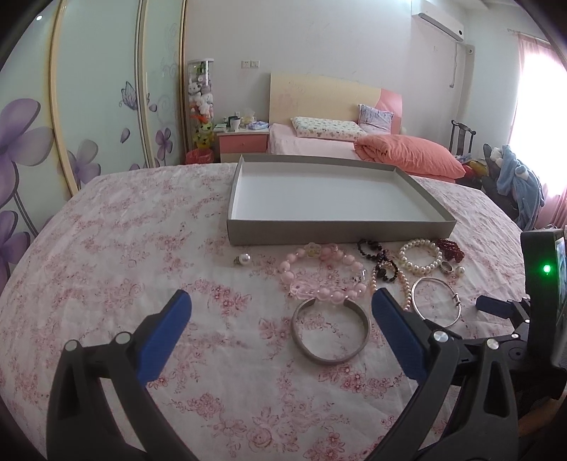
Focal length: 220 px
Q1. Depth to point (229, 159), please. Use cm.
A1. Somewhere near 192.9 centimeters.

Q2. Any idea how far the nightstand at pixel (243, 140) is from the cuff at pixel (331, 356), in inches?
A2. About 77.1 inches, straight-line.

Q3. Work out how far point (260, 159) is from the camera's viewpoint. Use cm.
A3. Depth: 38.9 centimeters.

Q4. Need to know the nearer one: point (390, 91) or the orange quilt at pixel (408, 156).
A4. The orange quilt at pixel (408, 156), it seems.

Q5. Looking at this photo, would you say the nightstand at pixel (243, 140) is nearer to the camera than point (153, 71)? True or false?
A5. False

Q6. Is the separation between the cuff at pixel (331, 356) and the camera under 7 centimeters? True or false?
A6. False

